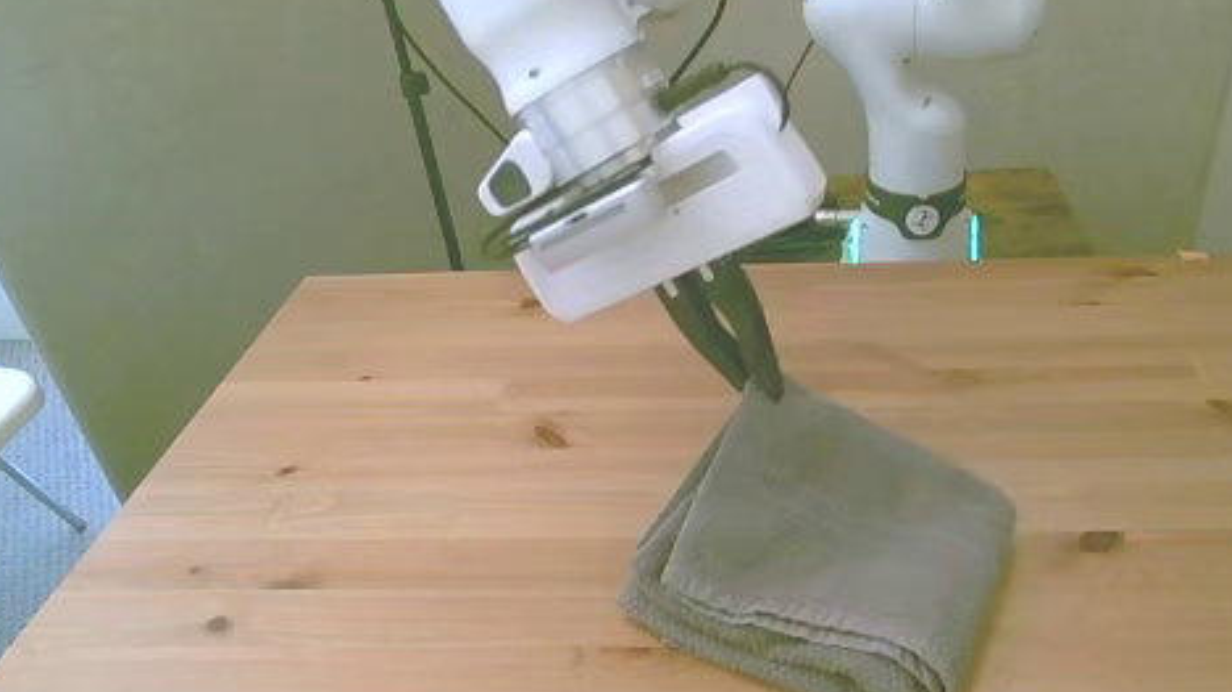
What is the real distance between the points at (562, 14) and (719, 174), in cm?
11.9
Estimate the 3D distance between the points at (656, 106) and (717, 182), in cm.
5.4
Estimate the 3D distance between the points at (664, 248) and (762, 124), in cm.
10.0
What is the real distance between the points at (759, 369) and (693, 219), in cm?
10.7
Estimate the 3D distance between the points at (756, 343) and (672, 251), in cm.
8.1
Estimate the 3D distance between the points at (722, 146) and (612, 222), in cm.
9.3
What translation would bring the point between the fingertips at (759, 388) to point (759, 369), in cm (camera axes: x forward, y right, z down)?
-1.7, 0.0, -1.2
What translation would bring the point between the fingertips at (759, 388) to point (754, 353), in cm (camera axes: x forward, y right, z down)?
-2.1, -0.3, -2.2
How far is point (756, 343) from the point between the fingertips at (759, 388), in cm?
3.2
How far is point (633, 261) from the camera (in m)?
0.62
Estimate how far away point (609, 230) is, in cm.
61.7
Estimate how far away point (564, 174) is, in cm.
58.1
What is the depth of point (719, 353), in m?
0.64
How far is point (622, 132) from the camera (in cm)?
56.5
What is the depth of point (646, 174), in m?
0.59
